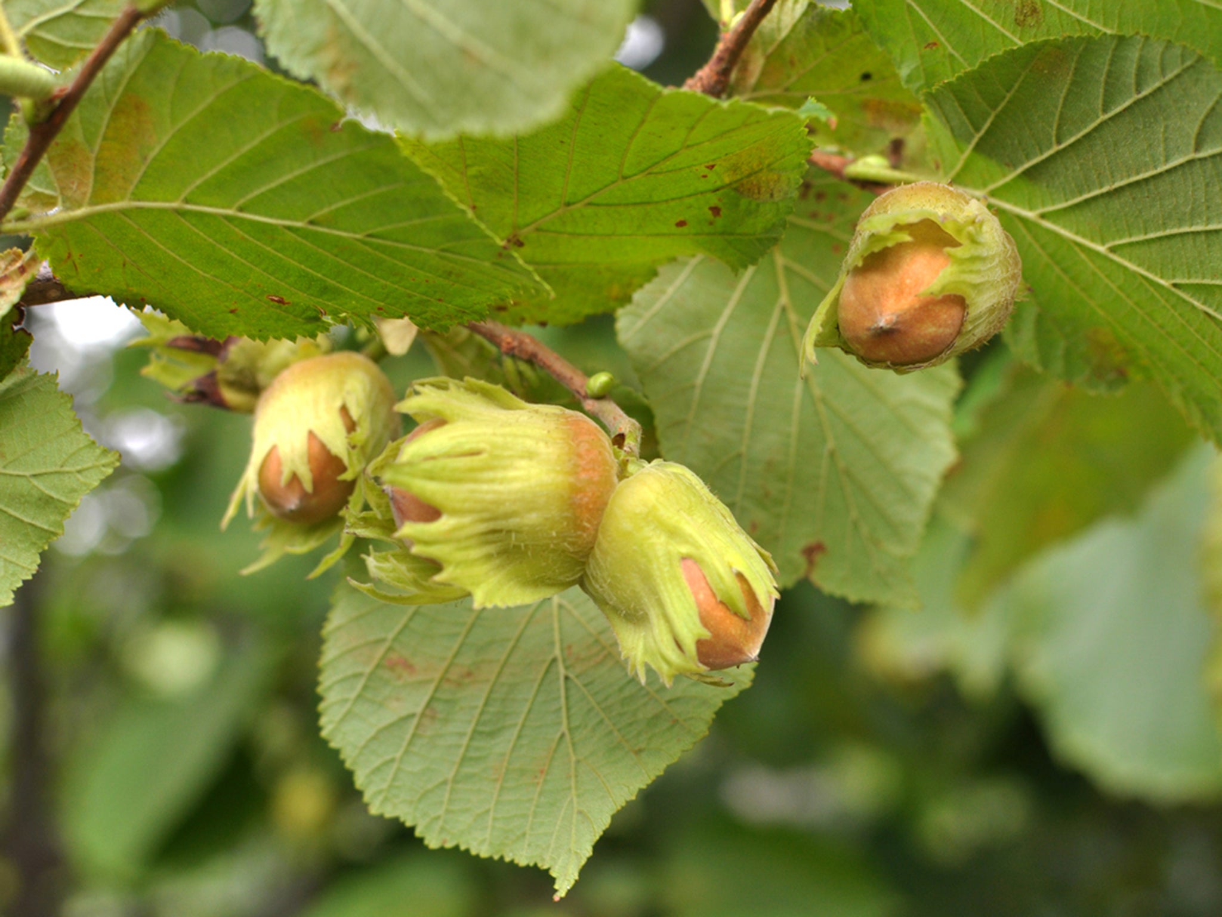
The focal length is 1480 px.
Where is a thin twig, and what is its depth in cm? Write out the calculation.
Location: (565, 378)
Edge pixels: (471, 322), (639, 439)
Apparent span = sqrt((639 - 471)^2 + (439 - 322)^2) = 205 px
Physical span: about 2.8 cm
Distance from the camera = focal length * physical span / apparent span = 1480 * 2.8 / 205 = 20.2 cm
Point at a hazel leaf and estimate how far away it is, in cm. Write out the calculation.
Location: (252, 206)
Edge pixels: (54, 147), (534, 283)
Apparent span = sqrt((534 - 54)^2 + (283 - 147)^2) = 499 px
Physical span: about 6.0 cm
Distance from the camera = focal length * physical span / apparent span = 1480 * 6.0 / 499 = 17.8 cm
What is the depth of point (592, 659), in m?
0.217
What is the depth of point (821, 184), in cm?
23.8
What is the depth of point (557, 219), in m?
0.202
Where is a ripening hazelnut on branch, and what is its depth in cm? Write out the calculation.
Location: (497, 491)
Edge pixels: (400, 410), (586, 559)
Apparent span = sqrt((586 - 400)^2 + (559 - 410)^2) = 238 px
Physical span: about 2.9 cm
Distance from the camera = focal length * physical span / apparent span = 1480 * 2.9 / 238 = 18.0 cm
